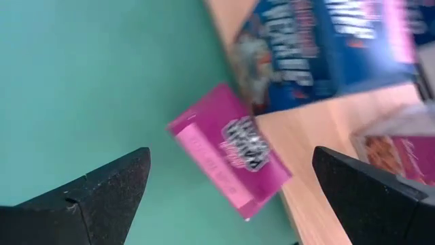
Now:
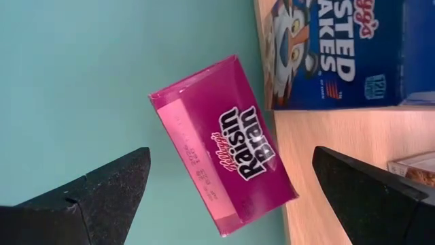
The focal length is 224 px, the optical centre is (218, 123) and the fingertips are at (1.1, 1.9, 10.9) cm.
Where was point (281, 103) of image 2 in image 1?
[263, 108]
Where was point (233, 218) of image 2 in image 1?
[251, 203]
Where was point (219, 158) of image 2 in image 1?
[231, 161]
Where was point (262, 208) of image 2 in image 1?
[270, 190]
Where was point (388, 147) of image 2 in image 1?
[347, 124]
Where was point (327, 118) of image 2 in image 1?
[297, 112]
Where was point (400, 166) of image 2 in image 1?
[360, 137]
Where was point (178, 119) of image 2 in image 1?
[193, 139]
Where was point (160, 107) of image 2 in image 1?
[178, 132]
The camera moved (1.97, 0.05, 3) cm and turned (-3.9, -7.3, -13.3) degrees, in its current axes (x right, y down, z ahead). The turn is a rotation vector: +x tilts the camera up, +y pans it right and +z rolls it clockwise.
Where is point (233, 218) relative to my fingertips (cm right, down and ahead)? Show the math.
Same point in image 1: (251, 203)
Lens distortion: small
Corrected for the turn = (251, 203) rotated by (3.9, 7.3, 13.3) degrees = (262, 197)
Disparity in x = 262 - 233 = 29 px
Pixels from centre = 262 - 218 = 44 px
Depth = (focal length × move right - pixels from centre × move ahead) / disparity = (224 × 1.97 - 44 × 3) / 29 = (441.28 - 132) / 29 = 309.28 / 29 = 10.7 cm
Right of the camera = (x - centre x) × depth / focal length = (233 - 218) × 10.7 / 224 = 0.7 cm
Down from the camera = (y - centre y) × depth / focal length = (218 - 123) × 10.7 / 224 = 4.5 cm
Offset = (right, down, depth) - fingertips = (0.7, 4.5, 10.7) - (1.1, 1.9, 10.9) = (-0.4, 2.6, -0.2) cm
Between the fingers? no
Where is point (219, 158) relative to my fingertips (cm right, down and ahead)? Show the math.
Same point in image 1: (231, 161)
Lens distortion: small
Corrected for the turn = (231, 161) rotated by (3.9, 7.3, 13.3) degrees = (252, 151)
Disparity in x = 252 - 219 = 33 px
Pixels from centre = 252 - 218 = 34 px
Depth = (focal length × move right - pixels from centre × move ahead) / disparity = (224 × 1.97 - 34 × 3) / 33 = (441.28 - 102) / 33 = 339.28 / 33 = 10.3 cm
Right of the camera = (x - centre x) × depth / focal length = (219 - 218) × 10.3 / 224 = 0.0 cm
Down from the camera = (y - centre y) × depth / focal length = (158 - 123) × 10.3 / 224 = 1.6 cm
Offset = (right, down, depth) - fingertips = (0.0, 1.6, 10.3) - (1.1, 1.9, 10.9) = (-1.1, -0.3, -0.6) cm
Between the fingers? yes
